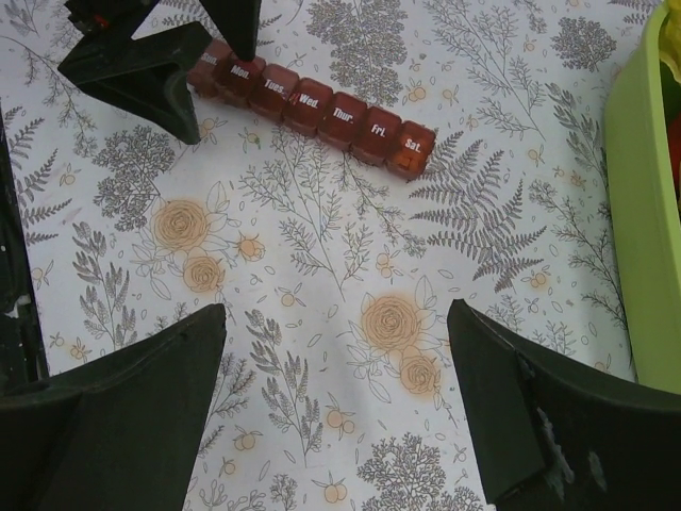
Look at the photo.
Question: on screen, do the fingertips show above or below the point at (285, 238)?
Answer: below

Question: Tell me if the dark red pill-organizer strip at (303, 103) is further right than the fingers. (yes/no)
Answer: no

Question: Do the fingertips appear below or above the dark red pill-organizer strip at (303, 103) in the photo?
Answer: below

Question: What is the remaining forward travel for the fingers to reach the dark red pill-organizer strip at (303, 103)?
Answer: around 21.1 cm

